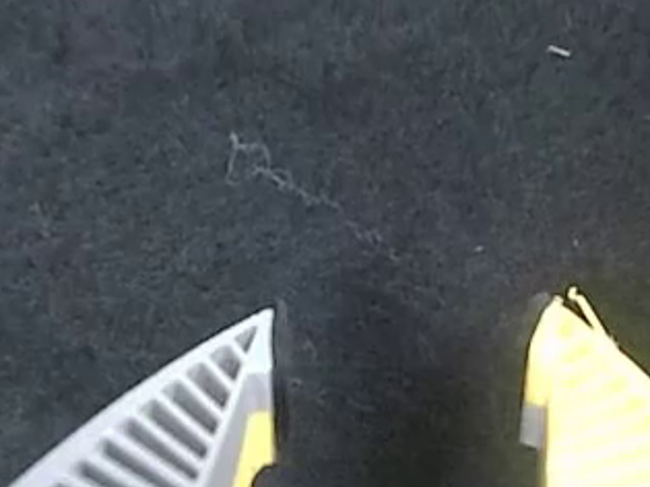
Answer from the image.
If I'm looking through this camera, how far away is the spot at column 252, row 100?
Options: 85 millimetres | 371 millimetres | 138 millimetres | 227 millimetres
138 millimetres

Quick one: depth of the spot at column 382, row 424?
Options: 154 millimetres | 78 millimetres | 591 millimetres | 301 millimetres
154 millimetres

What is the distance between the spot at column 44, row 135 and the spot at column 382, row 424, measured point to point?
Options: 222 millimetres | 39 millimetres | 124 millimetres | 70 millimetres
70 millimetres

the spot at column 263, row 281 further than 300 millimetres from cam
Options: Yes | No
No

